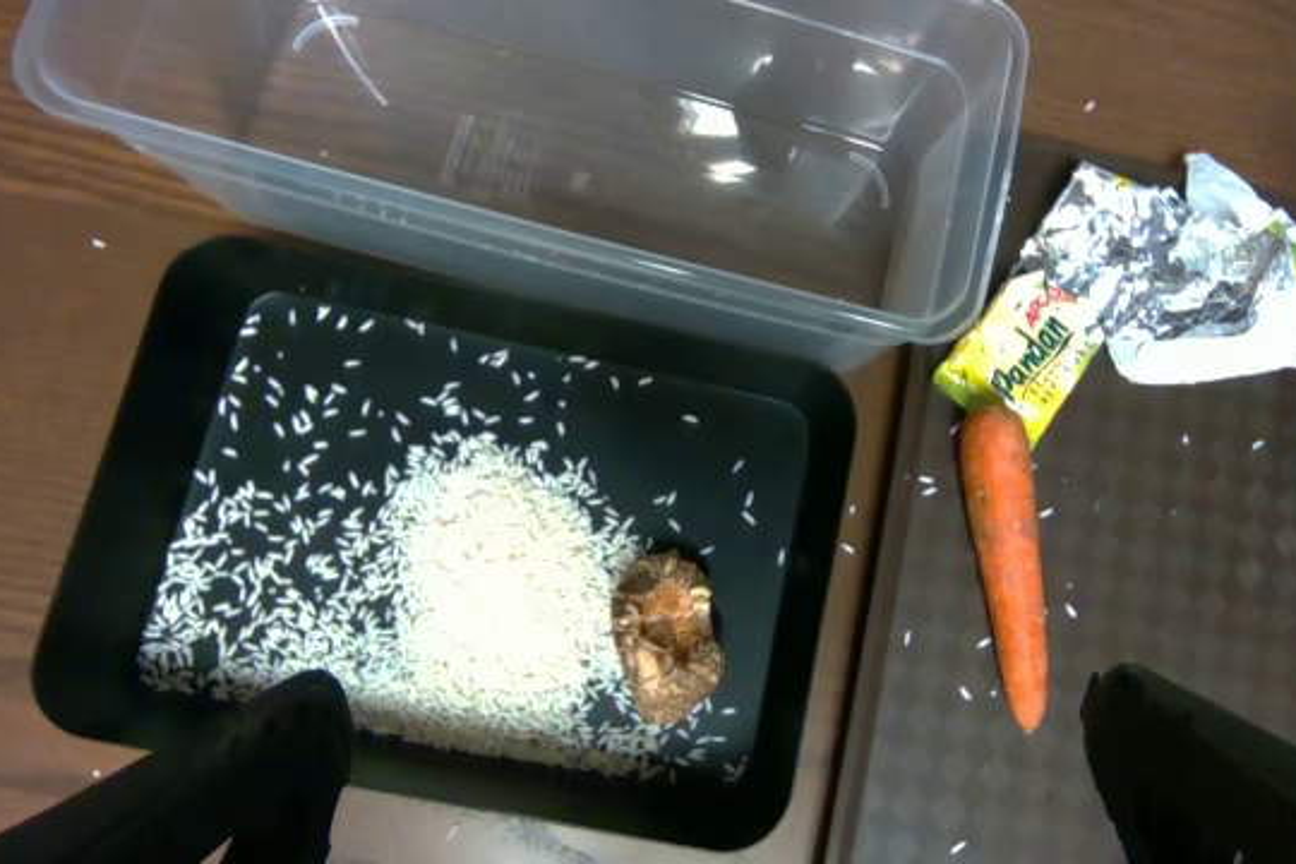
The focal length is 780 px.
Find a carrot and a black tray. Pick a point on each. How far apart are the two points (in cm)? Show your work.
Carrot: pixel (994, 445), depth ~ 32.1 cm
Black tray: pixel (771, 404), depth ~ 34.2 cm
Difference across the image ~ 9.2 cm
Depth difference = 34.2 - 32.1 = 2.1 cm
Straight-line distance = sqrt(difference across the image**2 + depth difference**2) = sqrt(9.2**2 + 2.1**2) = 9.4 cm
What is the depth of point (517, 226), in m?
0.248
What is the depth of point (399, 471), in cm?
32.3
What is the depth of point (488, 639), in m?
0.316
